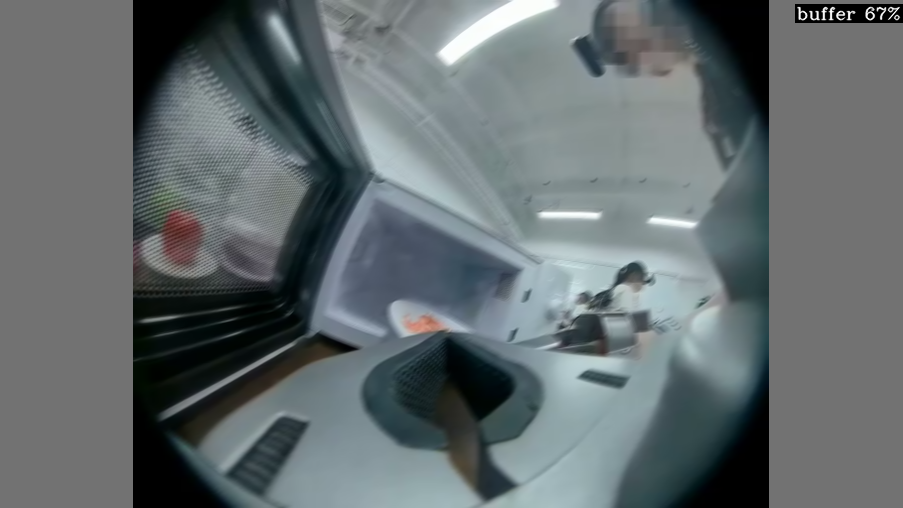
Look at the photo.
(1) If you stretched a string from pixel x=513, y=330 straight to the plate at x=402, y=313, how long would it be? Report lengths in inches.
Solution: 7.8
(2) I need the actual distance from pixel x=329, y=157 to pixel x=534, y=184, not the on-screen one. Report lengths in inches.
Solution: 160.1
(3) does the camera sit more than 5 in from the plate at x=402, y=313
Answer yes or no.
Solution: Yes
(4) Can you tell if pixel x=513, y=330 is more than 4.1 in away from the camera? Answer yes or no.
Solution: Yes
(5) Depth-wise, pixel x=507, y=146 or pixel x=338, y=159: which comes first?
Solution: pixel x=338, y=159
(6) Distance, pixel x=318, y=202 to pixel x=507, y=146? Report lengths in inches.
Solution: 135.5
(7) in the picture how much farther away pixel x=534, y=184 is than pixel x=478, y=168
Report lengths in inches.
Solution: 17.5
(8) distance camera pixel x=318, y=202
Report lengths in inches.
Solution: 4.5
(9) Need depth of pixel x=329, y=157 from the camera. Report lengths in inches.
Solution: 3.8
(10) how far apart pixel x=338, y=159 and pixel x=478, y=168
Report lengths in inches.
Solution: 124.4
